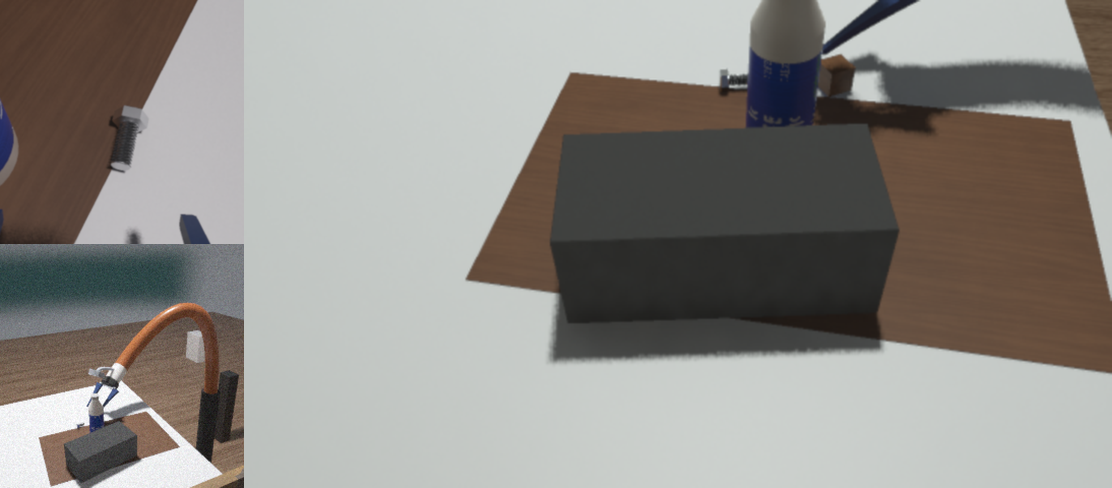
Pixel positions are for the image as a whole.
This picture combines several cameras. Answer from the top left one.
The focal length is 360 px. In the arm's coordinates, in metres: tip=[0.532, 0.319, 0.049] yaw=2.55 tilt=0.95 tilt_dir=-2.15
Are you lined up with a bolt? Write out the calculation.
Bolt: pixel (127, 134)
Where the gripper would land, going straight down: (91, 242)
Offset right in the picture ≈ 0.019 m
Offset up in the picture ≈ 0.057 m
Picture right, in the arm's axes = (cos(yaw), sin(yaw)) = (cos(2.55), sin(2.55)) = (-0.830, 0.558)
Picture up, in the arm's axes = (-sin(yaw), cos(yaw)) = (-0.558, -0.830)
Move = offset right × picture right + offset up × picture up = 0.019 × (-0.830, 0.558) + 0.057 × (-0.558, -0.830) = (-0.048, -0.037) m
Goal = tip + move = (0.532, 0.319) + (-0.048, -0.037) = (0.484, 0.282) m
Length of the move = √((-0.048)² + (-0.037)²) = 0.061 m
Lined up (within 0.02 m)? 0.061 ≥ 0.02, so no
